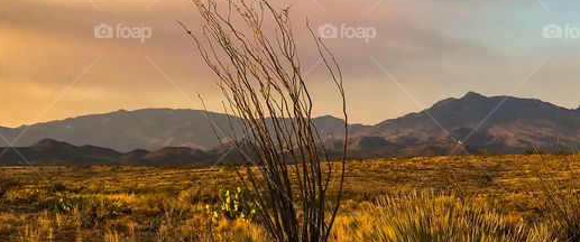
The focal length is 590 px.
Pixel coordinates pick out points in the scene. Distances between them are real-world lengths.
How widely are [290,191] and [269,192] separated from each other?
0.31 metres

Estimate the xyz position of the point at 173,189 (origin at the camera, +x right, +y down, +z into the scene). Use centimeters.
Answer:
(-471, 283, 2406)

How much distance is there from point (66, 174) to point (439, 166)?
28816mm

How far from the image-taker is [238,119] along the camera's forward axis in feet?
25.2

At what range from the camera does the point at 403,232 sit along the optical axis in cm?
385

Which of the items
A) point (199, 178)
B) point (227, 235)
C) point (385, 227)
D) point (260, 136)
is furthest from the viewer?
point (199, 178)

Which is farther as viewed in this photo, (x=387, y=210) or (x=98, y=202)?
(x=98, y=202)

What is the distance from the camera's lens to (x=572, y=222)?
10.4 metres

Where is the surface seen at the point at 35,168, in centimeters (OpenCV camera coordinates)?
(-2447, 467, 5803)

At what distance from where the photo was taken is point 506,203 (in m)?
19.1

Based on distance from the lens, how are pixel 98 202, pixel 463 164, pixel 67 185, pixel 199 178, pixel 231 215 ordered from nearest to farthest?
1. pixel 231 215
2. pixel 98 202
3. pixel 67 185
4. pixel 199 178
5. pixel 463 164

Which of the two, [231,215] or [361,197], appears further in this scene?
[361,197]

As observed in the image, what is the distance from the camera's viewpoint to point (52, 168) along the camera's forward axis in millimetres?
60522

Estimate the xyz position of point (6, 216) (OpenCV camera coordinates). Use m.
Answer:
(-7.05, 2.41, 14.98)

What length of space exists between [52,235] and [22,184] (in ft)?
60.8

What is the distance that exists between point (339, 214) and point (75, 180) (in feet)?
85.7

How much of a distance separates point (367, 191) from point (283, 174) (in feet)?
55.4

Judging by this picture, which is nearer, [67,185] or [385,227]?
[385,227]

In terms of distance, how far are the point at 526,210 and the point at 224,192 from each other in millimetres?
9141

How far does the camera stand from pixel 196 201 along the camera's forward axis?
812 inches

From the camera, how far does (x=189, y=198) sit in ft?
66.6

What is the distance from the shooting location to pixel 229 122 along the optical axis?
760 centimetres

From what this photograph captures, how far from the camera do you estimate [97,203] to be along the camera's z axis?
57.1ft
